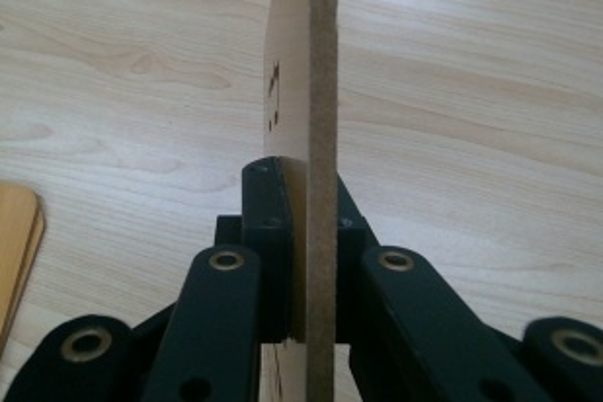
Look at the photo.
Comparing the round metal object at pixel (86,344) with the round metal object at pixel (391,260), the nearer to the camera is the round metal object at pixel (86,344).
